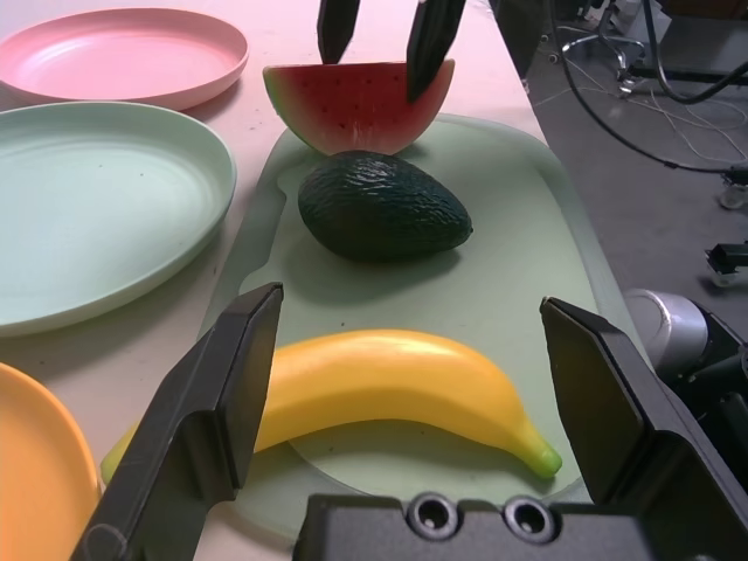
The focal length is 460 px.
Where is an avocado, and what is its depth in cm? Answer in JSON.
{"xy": [369, 205], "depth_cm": 22.0}
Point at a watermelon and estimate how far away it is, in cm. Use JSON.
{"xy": [341, 108], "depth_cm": 27.7}
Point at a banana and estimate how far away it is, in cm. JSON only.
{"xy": [352, 376], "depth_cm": 16.2}
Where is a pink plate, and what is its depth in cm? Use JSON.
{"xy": [172, 59], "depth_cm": 41.2}
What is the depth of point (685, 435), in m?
0.075
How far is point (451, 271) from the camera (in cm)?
24.9
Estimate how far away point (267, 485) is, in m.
0.162
